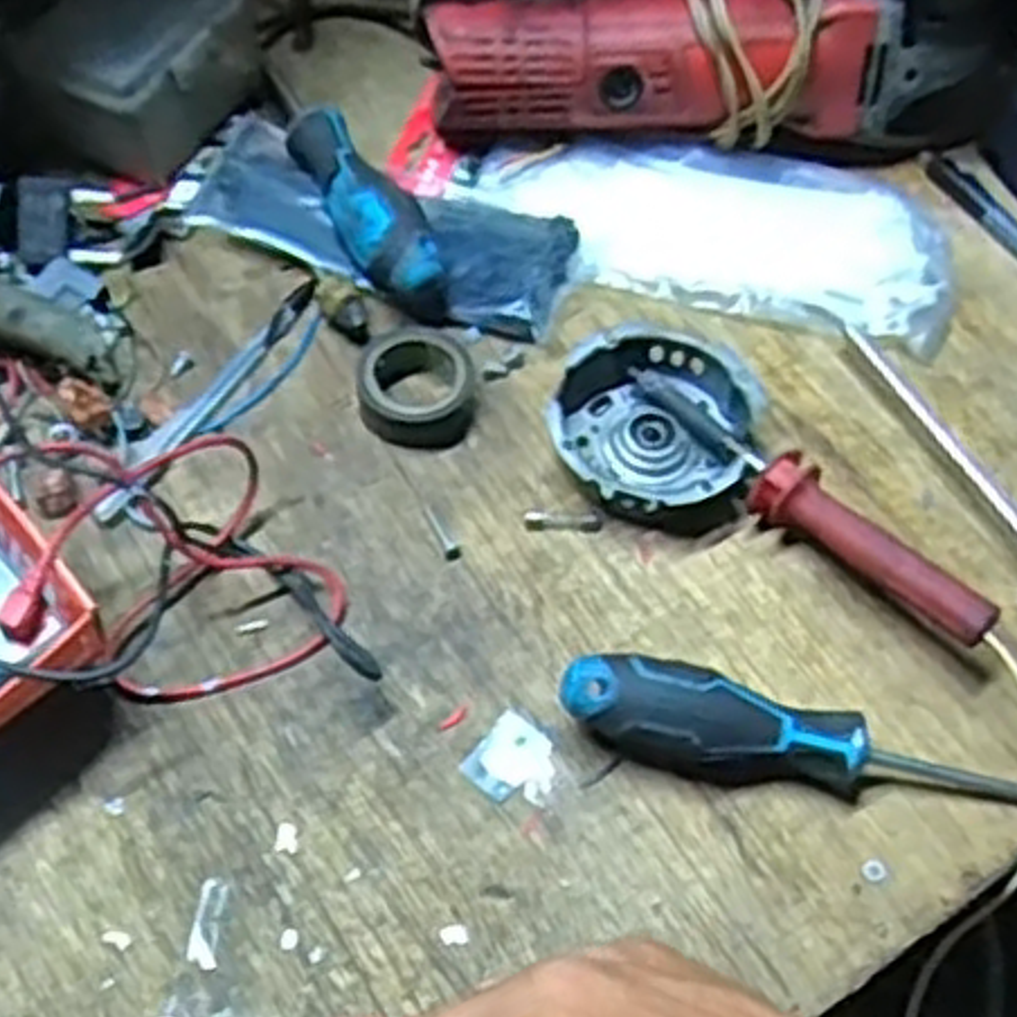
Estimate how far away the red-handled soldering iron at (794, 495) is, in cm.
54.3
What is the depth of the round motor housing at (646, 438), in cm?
56.1
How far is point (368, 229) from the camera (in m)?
0.58
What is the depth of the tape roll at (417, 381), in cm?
56.8
